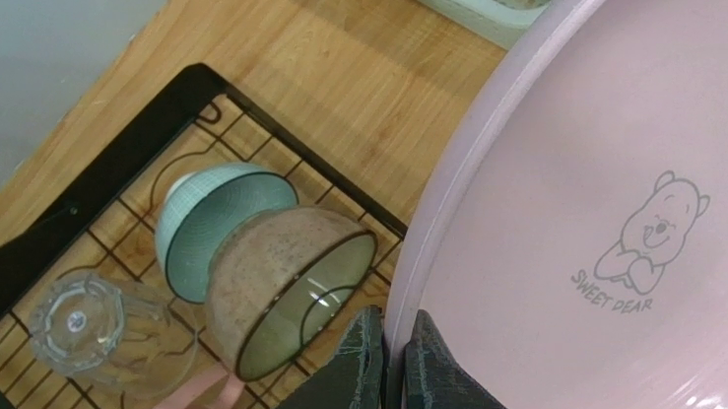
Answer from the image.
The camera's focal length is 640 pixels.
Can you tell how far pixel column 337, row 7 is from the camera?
The camera is 59.1 cm from pixel column 337, row 7.
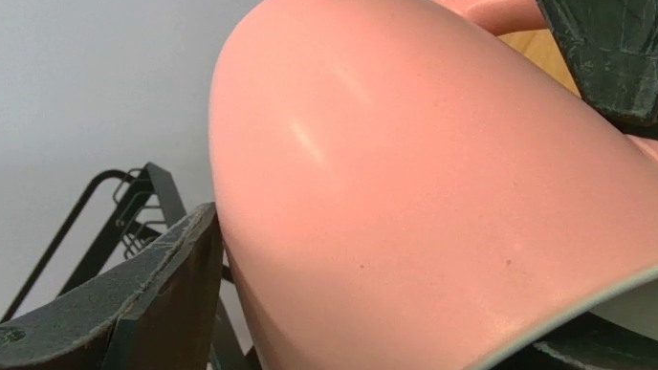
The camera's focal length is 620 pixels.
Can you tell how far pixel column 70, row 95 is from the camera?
The camera is 53.3 cm from pixel column 70, row 95.
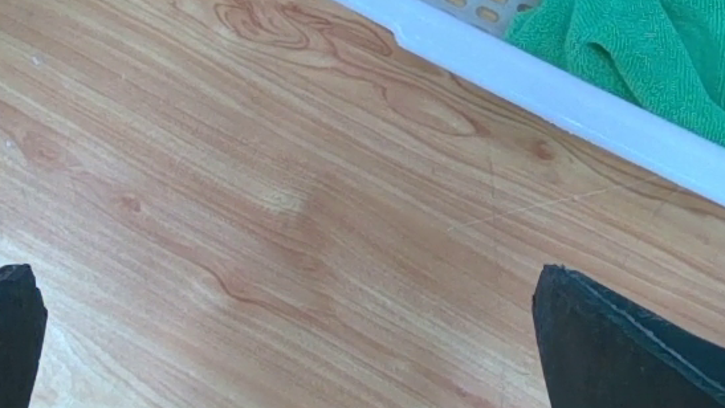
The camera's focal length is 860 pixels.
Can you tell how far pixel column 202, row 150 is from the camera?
The camera is 37.7 cm from pixel column 202, row 150.
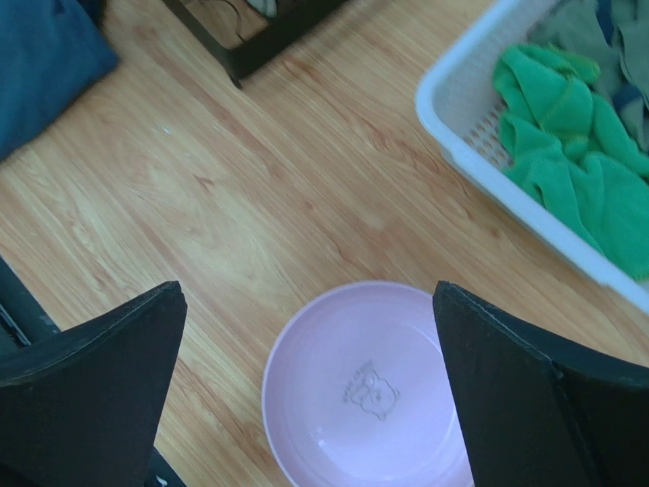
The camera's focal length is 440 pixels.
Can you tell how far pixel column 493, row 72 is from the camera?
The camera is 41.2 cm from pixel column 493, row 72.
